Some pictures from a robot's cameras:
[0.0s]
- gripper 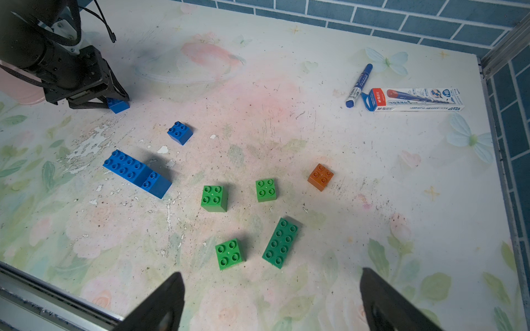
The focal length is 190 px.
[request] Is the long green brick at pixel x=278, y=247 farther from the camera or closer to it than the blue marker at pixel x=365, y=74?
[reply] closer
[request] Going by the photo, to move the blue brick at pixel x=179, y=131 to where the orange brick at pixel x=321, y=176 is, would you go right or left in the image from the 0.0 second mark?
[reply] right
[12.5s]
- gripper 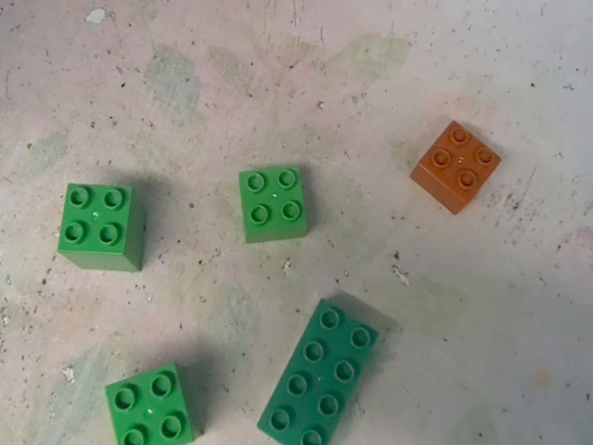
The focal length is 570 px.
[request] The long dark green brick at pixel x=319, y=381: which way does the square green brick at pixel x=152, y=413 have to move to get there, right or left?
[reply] right
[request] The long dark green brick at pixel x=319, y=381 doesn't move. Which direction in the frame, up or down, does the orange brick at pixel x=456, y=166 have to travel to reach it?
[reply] down
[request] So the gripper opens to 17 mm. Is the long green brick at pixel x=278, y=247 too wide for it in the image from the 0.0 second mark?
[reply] yes
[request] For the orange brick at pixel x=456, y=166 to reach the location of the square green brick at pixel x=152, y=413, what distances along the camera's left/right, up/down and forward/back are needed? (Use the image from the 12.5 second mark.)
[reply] left: 147 mm; down: 98 mm; back: 50 mm
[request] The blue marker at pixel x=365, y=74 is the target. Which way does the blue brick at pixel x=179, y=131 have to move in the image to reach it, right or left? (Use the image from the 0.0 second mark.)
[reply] right
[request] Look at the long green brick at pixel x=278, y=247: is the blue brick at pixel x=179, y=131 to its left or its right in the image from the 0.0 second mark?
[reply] left
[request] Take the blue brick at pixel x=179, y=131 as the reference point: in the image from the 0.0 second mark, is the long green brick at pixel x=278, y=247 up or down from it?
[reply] down
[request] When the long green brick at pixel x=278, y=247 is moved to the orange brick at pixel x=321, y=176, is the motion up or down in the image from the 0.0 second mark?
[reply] up
